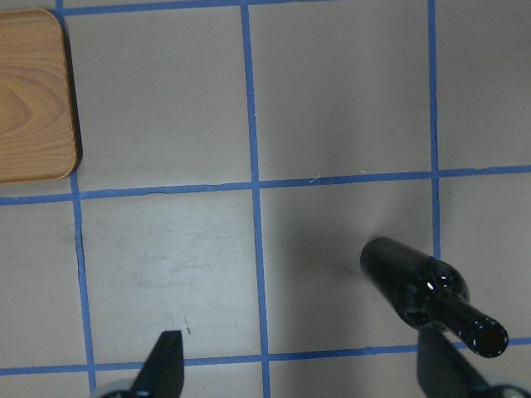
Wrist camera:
(1) I'm aiming for the bottle: left or right from here?
Solution: It's right for the bottle.
(2) how far away is the bottle from the camera in this shot
Solution: Maybe 348 millimeters.
